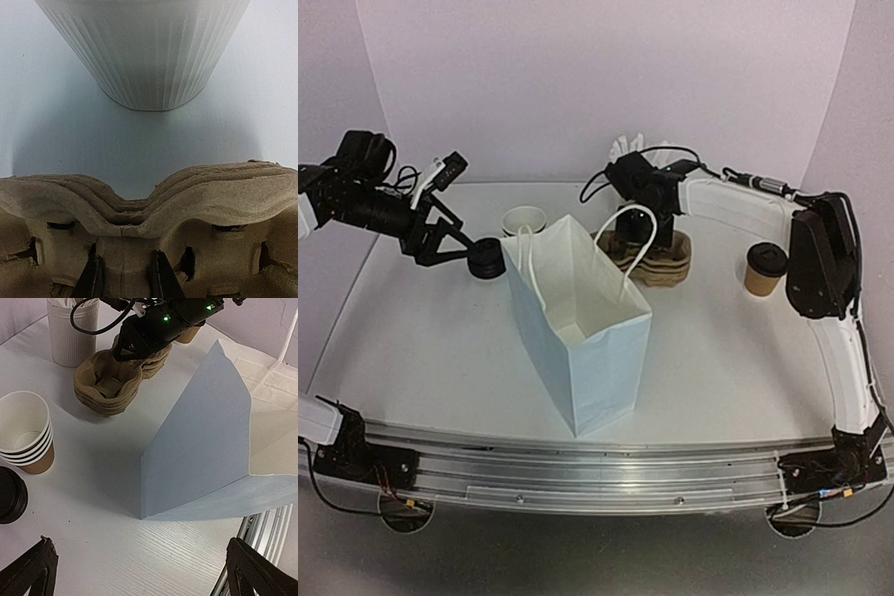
The gripper's remaining advance to be level with the top cup carrier located at (24, 209) is 0.6 inches.
To aim the arm at the white holder located at (150, 46), jog it 0.3 inches right and 3.5 inches up.
The lateral move that lines the hand up with the top cup carrier located at (24, 209) is 2.0 inches left.
The along-axis distance from the fingertips to the white holder located at (150, 46) works out to 1.0 inches.
